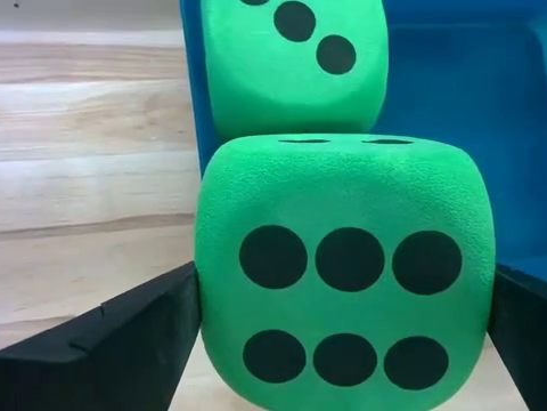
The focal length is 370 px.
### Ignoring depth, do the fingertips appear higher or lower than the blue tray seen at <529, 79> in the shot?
lower

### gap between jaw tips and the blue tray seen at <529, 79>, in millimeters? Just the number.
232

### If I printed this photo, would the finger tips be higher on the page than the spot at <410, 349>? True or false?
true

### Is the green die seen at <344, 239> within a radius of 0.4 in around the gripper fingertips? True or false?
false

